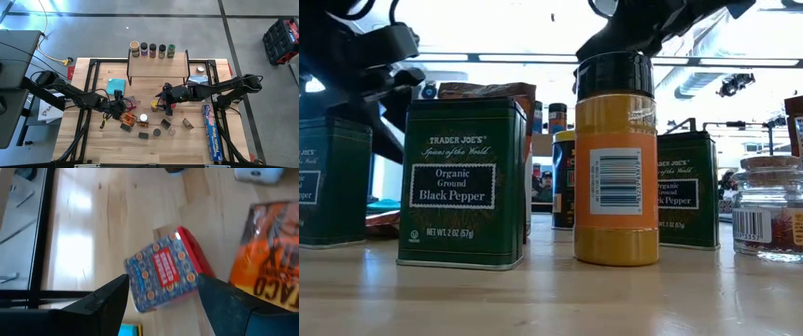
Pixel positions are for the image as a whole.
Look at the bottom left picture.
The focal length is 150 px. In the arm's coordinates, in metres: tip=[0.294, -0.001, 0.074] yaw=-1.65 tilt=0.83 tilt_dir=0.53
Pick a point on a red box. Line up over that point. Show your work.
Red box: at (163, 268)
Where the gripper would land: (181, 283)
Gap right in the image ~ -0.016 m
Gap up in the image ~ 0.016 m
Image right, in the arm's axes = (cos(yaw), sin(yaw)) = (cos(-1.65), sin(-1.65)) = (-0.079, -0.997)
Image up, in the arm's axes = (-sin(yaw), cos(yaw)) = (0.997, -0.079)
Move = gap right * image right + gap up * image up = -0.016 * (-0.079, -0.997) + 0.016 * (0.997, -0.079) = (0.017, 0.015) m
Goal = tip + move = (0.294, -0.001) + (0.017, 0.015) = (0.311, 0.014) m
Distance to move = sqrt(0.017**2 + 0.015**2) = 0.023 m
Lined up already (within 0.02 m)? 0.023 >= 0.02, so no
